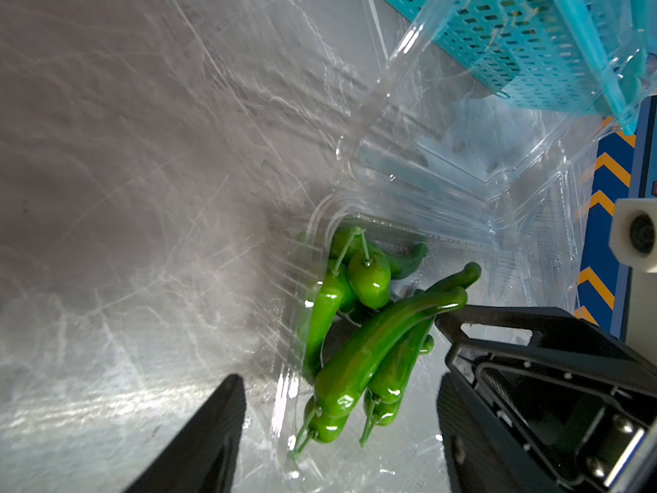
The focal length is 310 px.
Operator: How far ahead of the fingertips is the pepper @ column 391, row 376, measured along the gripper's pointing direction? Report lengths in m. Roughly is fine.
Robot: 0.05 metres
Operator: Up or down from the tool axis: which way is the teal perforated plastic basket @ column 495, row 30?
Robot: Up
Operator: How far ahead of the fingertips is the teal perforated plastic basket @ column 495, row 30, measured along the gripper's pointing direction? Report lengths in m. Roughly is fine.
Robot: 0.15 metres
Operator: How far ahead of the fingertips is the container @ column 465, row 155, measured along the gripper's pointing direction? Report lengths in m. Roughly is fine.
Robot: 0.22 metres
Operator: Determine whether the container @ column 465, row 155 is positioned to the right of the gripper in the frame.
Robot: Yes
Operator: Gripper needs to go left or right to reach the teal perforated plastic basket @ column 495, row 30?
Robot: Right
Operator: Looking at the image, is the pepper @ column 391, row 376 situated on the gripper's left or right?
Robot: Right
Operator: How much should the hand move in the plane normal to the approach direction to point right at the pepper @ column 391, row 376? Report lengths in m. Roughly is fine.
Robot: 0.03 metres to the right and 0.06 metres down
